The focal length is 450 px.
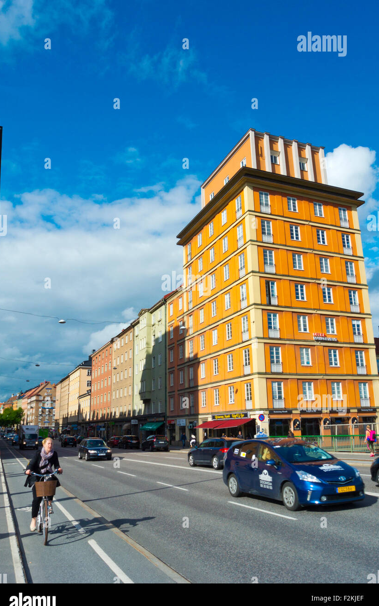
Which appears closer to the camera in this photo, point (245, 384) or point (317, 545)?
point (317, 545)

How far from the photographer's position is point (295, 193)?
42618 millimetres

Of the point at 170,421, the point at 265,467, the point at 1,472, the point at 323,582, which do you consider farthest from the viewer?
the point at 170,421

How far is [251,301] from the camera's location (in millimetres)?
37132

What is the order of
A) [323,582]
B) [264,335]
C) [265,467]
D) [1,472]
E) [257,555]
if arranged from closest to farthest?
[323,582], [257,555], [265,467], [1,472], [264,335]

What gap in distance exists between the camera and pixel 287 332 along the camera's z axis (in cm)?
3774

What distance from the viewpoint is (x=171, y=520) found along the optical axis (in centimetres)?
910

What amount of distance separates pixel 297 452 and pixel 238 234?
32.3 metres

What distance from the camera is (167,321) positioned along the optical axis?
58939mm

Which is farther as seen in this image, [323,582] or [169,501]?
[169,501]

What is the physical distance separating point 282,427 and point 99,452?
47.9 ft

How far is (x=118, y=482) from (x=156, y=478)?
5.04 ft

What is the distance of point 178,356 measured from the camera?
5387 centimetres

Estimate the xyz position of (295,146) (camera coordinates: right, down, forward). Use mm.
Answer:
(10278, -15160, 44112)

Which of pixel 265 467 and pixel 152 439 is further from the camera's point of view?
pixel 152 439

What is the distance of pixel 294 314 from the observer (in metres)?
38.7

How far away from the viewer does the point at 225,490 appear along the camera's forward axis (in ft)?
42.8

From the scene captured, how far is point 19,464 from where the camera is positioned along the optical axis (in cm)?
2754

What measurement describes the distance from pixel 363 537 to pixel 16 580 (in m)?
5.08

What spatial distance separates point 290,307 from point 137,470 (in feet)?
73.6

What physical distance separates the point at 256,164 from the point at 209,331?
16588 mm

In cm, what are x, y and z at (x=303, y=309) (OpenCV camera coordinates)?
(981, 59, 3916)

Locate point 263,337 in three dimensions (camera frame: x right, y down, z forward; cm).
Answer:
(594, 276, 3631)
